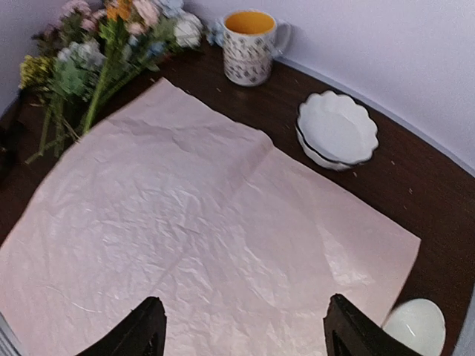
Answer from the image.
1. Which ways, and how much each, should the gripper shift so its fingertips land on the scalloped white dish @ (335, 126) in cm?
15.7 centimeters to the right, 0.4 centimeters up, 34.0 centimeters forward
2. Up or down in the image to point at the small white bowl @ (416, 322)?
Down
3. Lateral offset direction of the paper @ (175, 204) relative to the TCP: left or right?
Left
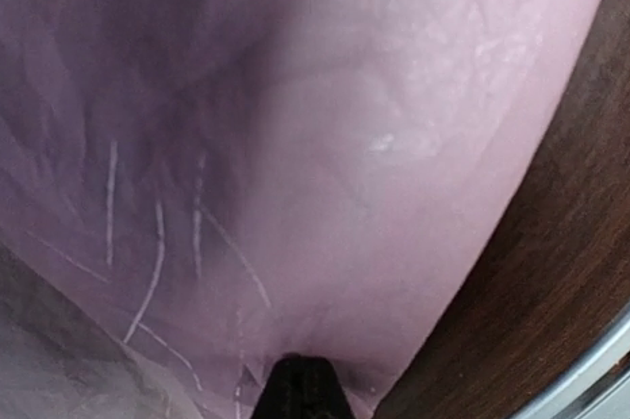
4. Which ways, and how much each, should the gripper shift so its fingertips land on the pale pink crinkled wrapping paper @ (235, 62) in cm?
1.0 centimeters to the left, 7.1 centimeters up, 0.1 centimeters forward
